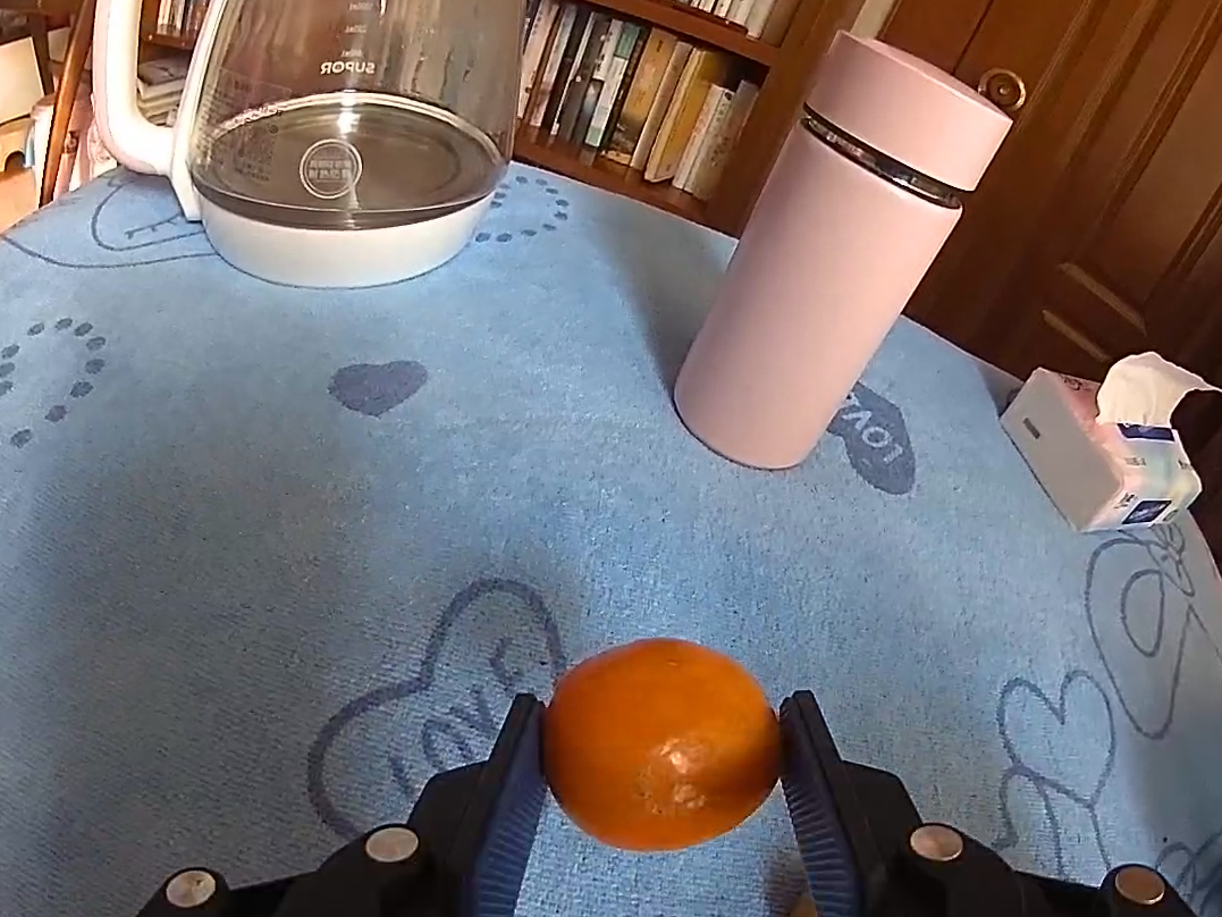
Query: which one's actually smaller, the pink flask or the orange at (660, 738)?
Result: orange
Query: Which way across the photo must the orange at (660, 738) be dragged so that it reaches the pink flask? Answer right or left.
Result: right
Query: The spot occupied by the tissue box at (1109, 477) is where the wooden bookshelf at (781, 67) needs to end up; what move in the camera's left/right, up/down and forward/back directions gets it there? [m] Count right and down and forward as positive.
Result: 0.090, 0.566, -0.424
